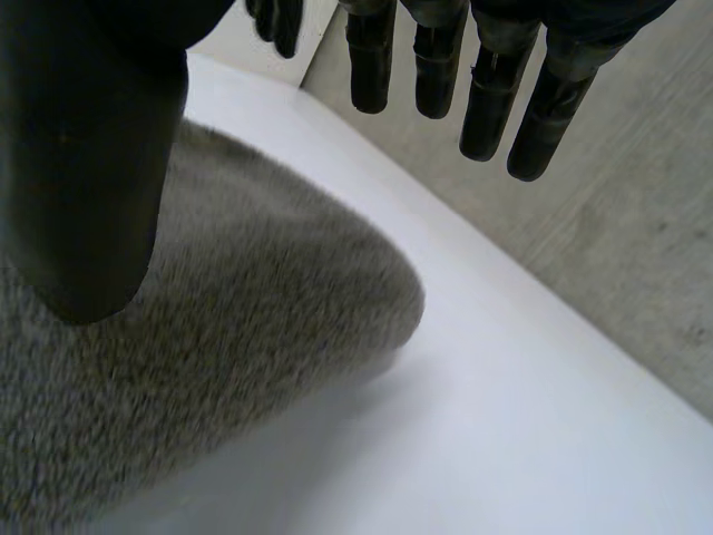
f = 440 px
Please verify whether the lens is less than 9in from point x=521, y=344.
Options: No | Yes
No

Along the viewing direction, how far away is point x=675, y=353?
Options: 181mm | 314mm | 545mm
545mm

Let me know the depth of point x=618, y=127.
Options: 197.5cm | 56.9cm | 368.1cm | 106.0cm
56.9cm

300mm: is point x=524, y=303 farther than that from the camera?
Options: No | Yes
Yes

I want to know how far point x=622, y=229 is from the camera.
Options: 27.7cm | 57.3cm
57.3cm

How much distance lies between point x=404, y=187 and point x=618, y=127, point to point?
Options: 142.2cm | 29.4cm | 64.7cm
29.4cm

